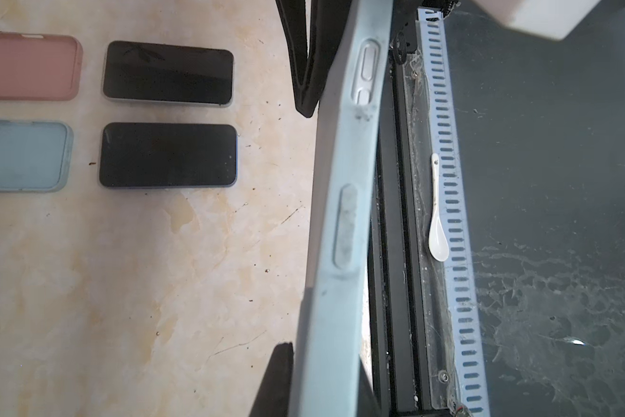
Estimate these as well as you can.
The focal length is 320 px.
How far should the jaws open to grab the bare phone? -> about 2.7 inches
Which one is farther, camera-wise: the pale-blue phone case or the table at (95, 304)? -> the table
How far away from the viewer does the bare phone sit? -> about 15.2 inches
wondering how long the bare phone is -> about 5.8 inches
